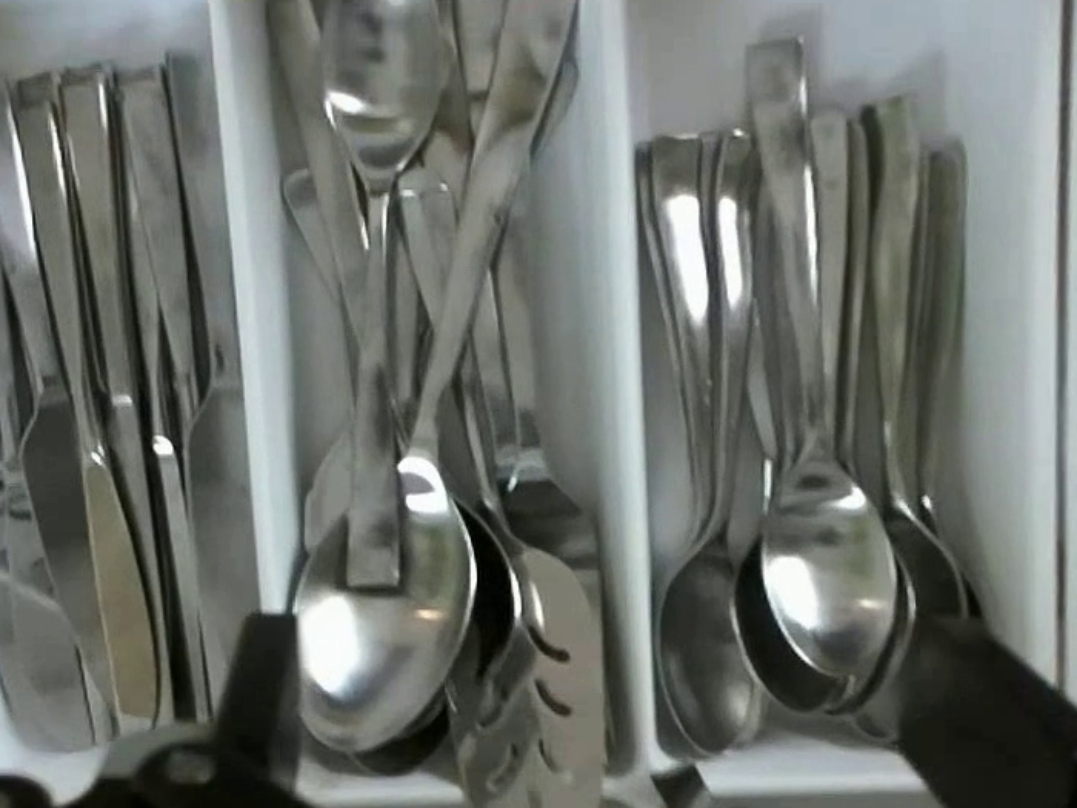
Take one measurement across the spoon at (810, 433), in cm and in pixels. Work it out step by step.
Physical size: about 20.3 cm
Endpoints: (767, 43), (837, 677)
Size in the image = sqrt((837 - 767)^2 + (677 - 43)^2) = 638 px
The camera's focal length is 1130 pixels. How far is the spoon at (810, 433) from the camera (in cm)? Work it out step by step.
Depth = focal length * physical size / size in the image = 1130 * 20.3 / 638 = 36.0 cm
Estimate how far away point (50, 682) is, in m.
0.42
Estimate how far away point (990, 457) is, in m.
0.35
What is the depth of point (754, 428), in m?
0.38
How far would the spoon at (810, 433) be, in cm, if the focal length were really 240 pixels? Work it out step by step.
Depth = focal length * physical size / size in the image = 240 * 20.3 / 638 = 7.6 cm
